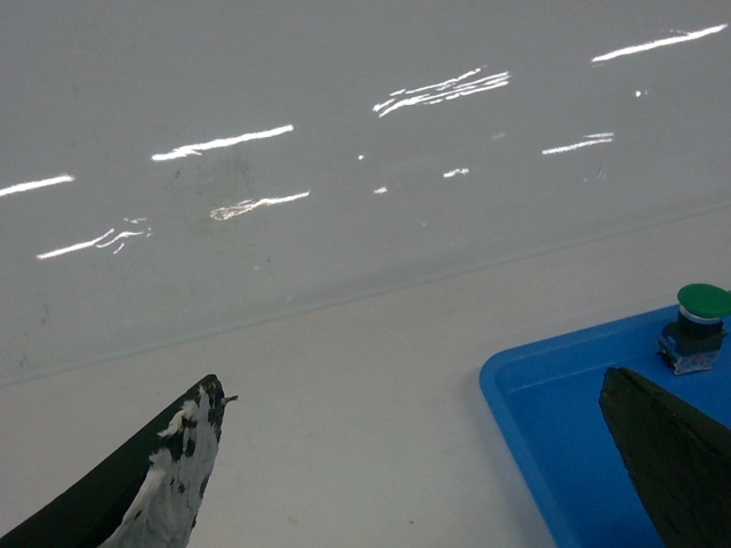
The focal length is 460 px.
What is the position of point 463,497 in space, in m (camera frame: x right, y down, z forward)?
(0.065, 0.160, 0.345)

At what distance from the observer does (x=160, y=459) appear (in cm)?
7.5

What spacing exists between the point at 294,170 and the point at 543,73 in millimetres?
306

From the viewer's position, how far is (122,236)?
51.8cm

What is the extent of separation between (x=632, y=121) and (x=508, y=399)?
0.389 meters

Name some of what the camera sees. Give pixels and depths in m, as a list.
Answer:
- green button (697, 325): 0.359 m

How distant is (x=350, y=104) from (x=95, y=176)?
0.288 metres

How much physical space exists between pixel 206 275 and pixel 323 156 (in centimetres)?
19.6

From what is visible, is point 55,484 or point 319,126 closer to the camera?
point 55,484

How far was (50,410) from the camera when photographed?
492mm

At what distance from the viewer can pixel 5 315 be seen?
0.525m

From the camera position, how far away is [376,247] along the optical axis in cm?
55.7

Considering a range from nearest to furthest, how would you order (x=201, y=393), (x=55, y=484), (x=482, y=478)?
(x=201, y=393)
(x=482, y=478)
(x=55, y=484)

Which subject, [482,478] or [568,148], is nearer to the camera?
[482,478]

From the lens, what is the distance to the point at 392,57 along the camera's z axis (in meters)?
0.497

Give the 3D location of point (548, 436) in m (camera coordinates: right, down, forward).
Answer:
(0.138, 0.122, 0.368)

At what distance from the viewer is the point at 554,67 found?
0.525 m

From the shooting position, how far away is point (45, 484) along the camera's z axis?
1.373ft
